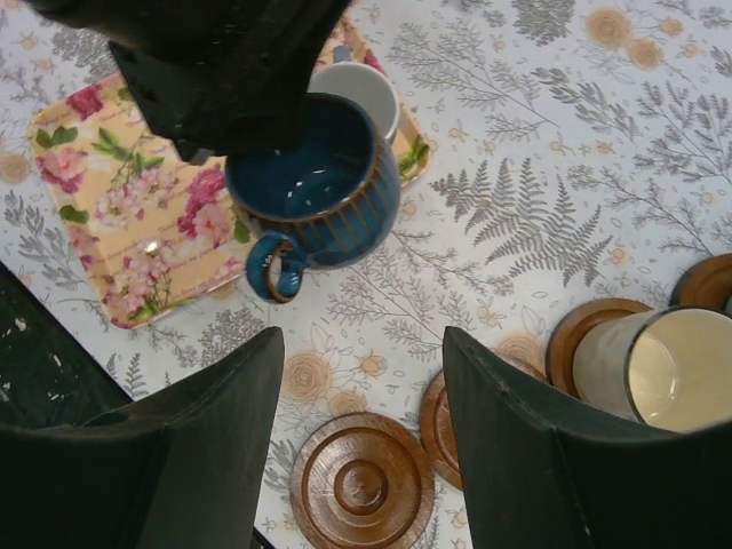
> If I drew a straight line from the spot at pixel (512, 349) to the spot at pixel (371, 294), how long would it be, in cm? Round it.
12 cm
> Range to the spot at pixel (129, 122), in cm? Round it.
39 cm
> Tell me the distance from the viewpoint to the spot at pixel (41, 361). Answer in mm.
367 mm
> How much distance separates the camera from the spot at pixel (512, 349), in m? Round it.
0.36 m
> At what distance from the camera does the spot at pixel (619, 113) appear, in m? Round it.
0.39 m
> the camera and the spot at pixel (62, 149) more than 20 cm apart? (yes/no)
yes
